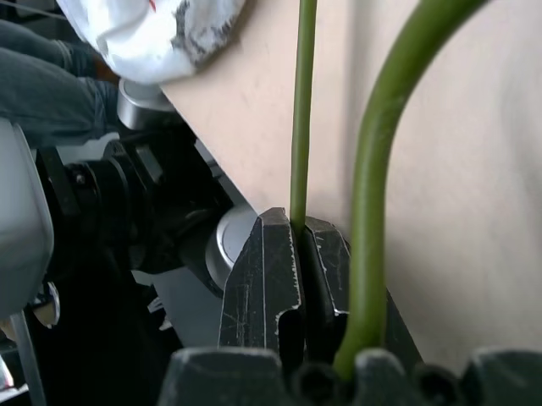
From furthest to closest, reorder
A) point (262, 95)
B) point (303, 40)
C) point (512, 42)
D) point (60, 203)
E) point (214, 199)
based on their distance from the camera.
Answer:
1. point (214, 199)
2. point (60, 203)
3. point (262, 95)
4. point (303, 40)
5. point (512, 42)

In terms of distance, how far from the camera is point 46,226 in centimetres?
21.9

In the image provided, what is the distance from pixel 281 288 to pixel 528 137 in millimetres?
59

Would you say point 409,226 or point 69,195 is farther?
point 69,195

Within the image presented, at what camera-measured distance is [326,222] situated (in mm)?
94

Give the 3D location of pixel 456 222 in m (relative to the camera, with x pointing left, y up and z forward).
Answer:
(-0.044, -0.005, 0.078)

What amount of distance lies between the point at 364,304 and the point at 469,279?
0.127 feet

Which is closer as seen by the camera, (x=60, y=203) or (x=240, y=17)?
(x=240, y=17)

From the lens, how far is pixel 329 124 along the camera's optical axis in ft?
0.327

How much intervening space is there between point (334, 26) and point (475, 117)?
47 mm

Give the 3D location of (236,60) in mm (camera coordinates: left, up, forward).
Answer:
(12, 51, 123)

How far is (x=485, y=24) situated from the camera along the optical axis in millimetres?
71

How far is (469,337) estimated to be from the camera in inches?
3.07

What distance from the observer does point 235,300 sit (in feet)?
0.208

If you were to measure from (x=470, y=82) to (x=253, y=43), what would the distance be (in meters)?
0.072

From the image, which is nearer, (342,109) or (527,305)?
(527,305)

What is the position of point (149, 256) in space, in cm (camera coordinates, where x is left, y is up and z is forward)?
(11.4, -5.4, 31.9)

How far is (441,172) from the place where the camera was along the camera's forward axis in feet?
0.261

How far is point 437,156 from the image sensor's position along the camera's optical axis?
8.0 centimetres

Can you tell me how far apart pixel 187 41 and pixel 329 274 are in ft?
0.370

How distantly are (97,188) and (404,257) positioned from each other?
0.262 m

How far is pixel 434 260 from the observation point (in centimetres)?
8.1

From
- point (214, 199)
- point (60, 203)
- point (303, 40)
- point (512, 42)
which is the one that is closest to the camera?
point (512, 42)
